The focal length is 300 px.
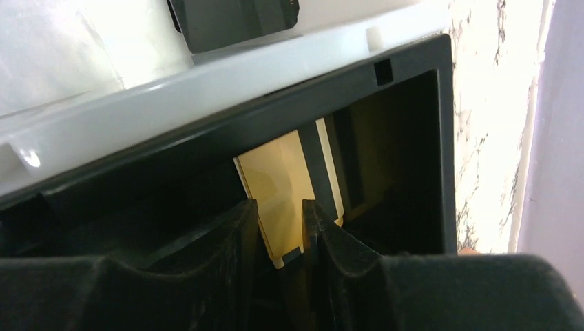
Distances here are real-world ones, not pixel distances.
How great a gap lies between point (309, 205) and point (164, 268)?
74mm

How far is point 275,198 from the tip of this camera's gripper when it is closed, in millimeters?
14

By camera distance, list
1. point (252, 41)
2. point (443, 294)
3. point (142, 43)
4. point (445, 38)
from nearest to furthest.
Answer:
point (443, 294), point (445, 38), point (142, 43), point (252, 41)

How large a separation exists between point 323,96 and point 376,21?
2.9cm

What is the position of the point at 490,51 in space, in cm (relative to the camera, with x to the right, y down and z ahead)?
(17.1, -10.1, 25.7)

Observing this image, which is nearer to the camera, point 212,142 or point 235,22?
point 212,142

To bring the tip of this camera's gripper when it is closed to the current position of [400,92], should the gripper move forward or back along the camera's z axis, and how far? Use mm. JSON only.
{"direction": "back", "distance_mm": 34}

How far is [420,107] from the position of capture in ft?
0.363

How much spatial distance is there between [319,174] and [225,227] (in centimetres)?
8.2

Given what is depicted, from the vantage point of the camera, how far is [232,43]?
131 millimetres

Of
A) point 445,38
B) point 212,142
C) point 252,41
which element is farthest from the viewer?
point 252,41

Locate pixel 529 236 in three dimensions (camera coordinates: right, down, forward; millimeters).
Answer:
(306, 89, 385)

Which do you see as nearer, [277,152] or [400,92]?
[400,92]

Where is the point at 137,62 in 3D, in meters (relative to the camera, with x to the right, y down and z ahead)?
(-0.064, -0.043, 0.120)

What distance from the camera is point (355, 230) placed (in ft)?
0.625

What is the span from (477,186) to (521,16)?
16.1cm

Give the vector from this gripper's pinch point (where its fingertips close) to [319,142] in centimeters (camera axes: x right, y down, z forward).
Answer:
(2.1, -3.3, 2.0)

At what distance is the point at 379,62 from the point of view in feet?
0.280

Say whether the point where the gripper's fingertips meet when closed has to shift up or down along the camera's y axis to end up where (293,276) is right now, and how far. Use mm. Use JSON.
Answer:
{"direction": "down", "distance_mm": 46}

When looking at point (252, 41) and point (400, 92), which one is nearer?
point (400, 92)

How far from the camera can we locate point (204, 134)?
0.208 feet

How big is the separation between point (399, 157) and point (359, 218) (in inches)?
2.36

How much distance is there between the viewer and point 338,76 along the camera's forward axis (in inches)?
3.10

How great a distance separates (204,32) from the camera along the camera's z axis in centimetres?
12.6

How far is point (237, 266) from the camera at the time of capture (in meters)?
0.093

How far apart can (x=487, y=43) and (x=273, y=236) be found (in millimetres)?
243

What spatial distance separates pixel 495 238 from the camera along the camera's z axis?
1.143 feet
